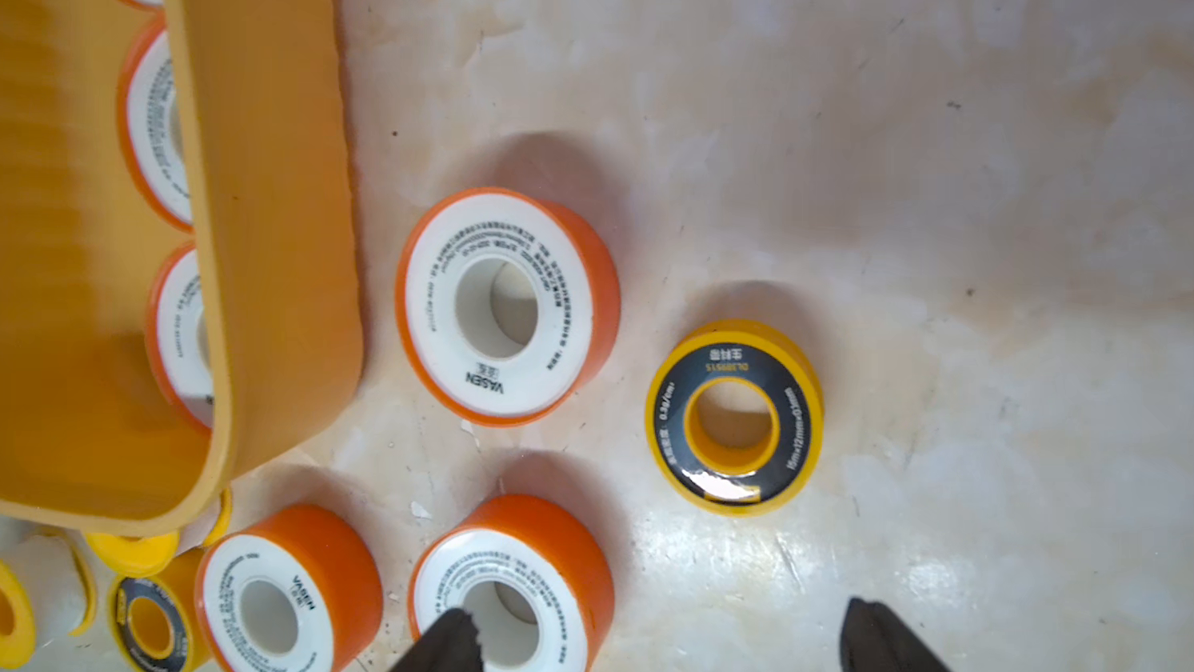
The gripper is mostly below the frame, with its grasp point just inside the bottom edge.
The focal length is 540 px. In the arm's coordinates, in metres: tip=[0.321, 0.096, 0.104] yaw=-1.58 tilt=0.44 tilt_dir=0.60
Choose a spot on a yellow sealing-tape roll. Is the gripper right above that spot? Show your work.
Yellow sealing-tape roll: pixel (737, 478)
Spot straight below the gripper: (731, 479)
Offset right in the picture ≈ 0.002 m
Offset up in the picture ≈ 0.000 m
Picture right, in the arm's axes = (cos(yaw), sin(yaw)) = (cos(-1.58), sin(-1.58)) = (-0.009, -1.000)
Picture up, in the arm's axes = (-sin(yaw), cos(yaw)) = (1.000, -0.009)
Move = offset right × picture right + offset up × picture up = 0.002 × (-0.009, -1.000) + 0.000 × (1.000, -0.009) = (0.000, -0.002) m
Goal = tip + move = (0.321, 0.096) + (0.000, -0.002) = (0.321, 0.094) m
Distance to move = √(0.000² + (-0.002)²) = 0.002 m
Lined up (within 0.02 m)? 0.002 < 0.02, so yes
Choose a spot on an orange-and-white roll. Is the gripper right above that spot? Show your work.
Orange-and-white roll: pixel (518, 565)
Spot straight below the gripper: (731, 479)
Offset right in the picture ≈ -0.073 m
Offset up in the picture ≈ -0.035 m
Picture right, in the arm's axes = (cos(yaw), sin(yaw)) = (cos(-1.58), sin(-1.58)) = (-0.009, -1.000)
Picture up, in the arm's axes = (-sin(yaw), cos(yaw)) = (1.000, -0.009)
Move = offset right × picture right + offset up × picture up = -0.073 × (-0.009, -1.000) + (-0.035) × (1.000, -0.009) = (-0.034, 0.073) m
Goal = tip + move = (0.321, 0.096) + (-0.034, 0.073) = (0.287, 0.169) m
Distance to move = √((-0.034)² + 0.073²) = 0.081 m
Lined up (within 0.02 m)? 0.081 ≥ 0.02, so no
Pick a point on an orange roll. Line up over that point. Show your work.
Orange roll: pixel (289, 585)
Spot straight below the gripper: (731, 479)
Offset right in the picture ≈ -0.174 m
Offset up in the picture ≈ -0.057 m
Picture right, in the arm's axes = (cos(yaw), sin(yaw)) = (cos(-1.58), sin(-1.58)) = (-0.009, -1.000)
Picture up, in the arm's axes = (-sin(yaw), cos(yaw)) = (1.000, -0.009)
Move = offset right × picture right + offset up × picture up = -0.174 × (-0.009, -1.000) + (-0.057) × (1.000, -0.009) = (-0.055, 0.175) m
Goal = tip + move = (0.321, 0.096) + (-0.055, 0.175) = (0.266, 0.271) m
Distance to move = √((-0.055)² + 0.175²) = 0.183 m
Already lined up (within 0.02 m)? 0.183 ≥ 0.02, so no
